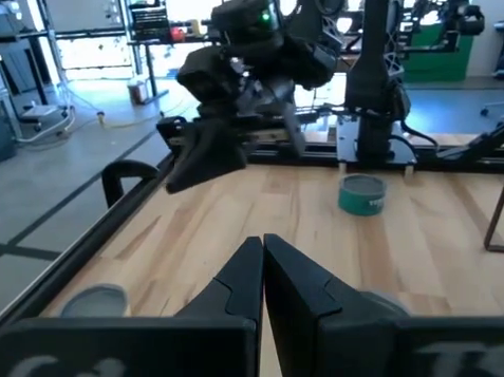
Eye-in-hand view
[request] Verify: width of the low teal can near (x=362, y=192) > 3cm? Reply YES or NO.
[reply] YES
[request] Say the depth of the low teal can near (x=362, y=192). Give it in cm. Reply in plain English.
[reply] That's 47.1cm.
